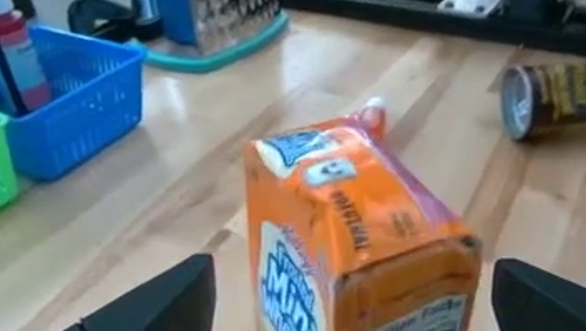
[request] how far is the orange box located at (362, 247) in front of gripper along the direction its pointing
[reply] 0.014 m
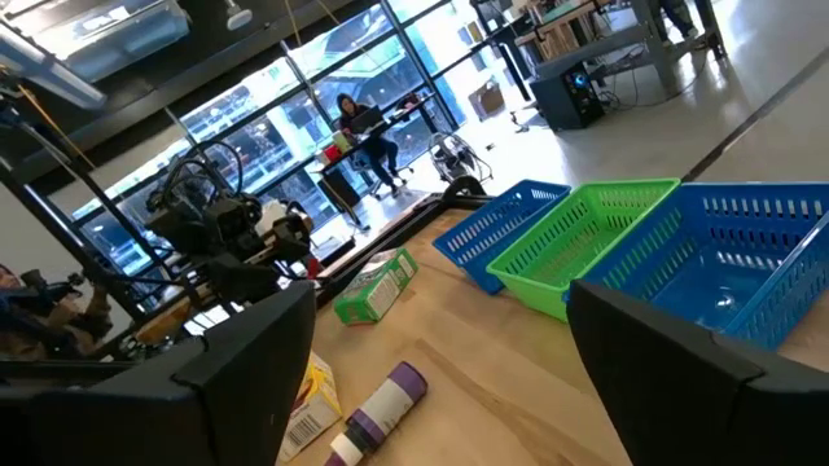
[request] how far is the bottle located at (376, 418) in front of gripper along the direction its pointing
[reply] 0.183 m
